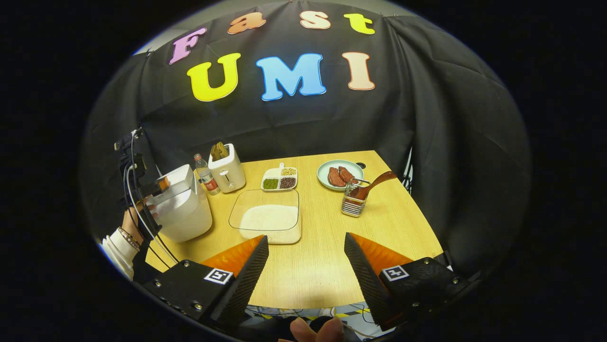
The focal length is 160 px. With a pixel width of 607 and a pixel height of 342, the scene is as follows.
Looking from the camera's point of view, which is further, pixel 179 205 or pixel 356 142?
pixel 356 142

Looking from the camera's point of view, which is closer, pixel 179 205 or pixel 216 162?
pixel 179 205

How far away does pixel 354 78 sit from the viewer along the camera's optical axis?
2.059 feet

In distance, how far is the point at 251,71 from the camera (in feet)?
1.815

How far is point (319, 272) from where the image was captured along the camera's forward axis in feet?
1.053

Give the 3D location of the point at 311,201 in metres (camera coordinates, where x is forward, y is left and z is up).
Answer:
(0.543, -0.021, -0.110)

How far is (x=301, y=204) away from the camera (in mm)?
537

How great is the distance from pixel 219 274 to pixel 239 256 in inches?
1.38

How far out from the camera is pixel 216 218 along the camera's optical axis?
49.2 cm

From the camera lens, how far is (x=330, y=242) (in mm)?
399

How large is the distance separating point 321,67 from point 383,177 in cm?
66.6

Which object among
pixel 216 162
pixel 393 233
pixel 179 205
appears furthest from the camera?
pixel 216 162

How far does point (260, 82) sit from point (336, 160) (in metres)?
0.581

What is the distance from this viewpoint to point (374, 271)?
0.072m

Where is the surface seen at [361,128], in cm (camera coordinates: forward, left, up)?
(81.4, -32.4, 30.8)

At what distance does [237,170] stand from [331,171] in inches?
15.57

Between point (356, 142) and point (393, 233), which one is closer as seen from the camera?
point (393, 233)

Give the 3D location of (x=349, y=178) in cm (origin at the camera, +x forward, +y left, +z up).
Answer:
(58.9, -17.5, -1.7)

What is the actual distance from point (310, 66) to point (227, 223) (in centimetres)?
87.0

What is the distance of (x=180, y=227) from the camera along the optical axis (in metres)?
0.337

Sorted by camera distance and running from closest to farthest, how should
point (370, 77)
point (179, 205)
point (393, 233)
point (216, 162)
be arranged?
point (179, 205) < point (393, 233) < point (216, 162) < point (370, 77)

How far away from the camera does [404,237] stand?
364 millimetres

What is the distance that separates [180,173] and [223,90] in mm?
499
